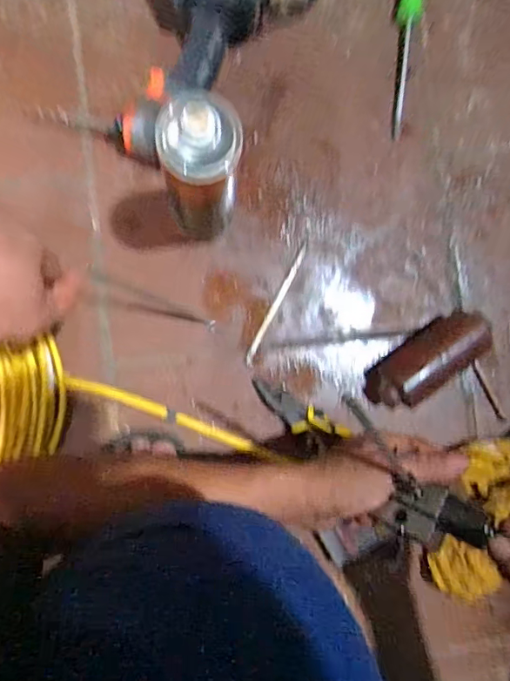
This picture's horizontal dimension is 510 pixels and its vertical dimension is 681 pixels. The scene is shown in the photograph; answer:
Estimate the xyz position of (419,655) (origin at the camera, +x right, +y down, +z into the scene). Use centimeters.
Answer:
(17.8, 33.9, 53.3)

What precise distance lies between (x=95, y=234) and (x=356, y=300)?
0.299 m

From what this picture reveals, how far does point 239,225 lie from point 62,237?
0.195m

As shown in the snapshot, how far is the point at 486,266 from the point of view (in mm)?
578

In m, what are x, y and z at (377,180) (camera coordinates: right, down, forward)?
(0.141, -0.185, 0.573)

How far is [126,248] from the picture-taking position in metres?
0.545

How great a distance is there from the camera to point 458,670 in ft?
2.024

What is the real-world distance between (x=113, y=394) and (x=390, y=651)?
1.330 feet

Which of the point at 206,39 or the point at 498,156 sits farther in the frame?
the point at 498,156

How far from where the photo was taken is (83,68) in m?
0.542

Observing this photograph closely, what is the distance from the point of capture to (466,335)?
52.0 cm

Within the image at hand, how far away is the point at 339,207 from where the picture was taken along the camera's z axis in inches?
22.25

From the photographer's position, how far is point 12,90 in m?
0.538

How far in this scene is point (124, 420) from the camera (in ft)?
1.747

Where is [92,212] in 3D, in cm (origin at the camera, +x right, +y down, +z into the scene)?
(-17.7, -14.0, 54.0)

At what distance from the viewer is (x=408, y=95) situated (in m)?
0.580

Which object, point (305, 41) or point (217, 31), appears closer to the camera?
point (217, 31)

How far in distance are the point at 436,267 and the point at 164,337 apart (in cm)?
32.1

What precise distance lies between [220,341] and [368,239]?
0.677ft

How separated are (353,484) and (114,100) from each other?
467 millimetres
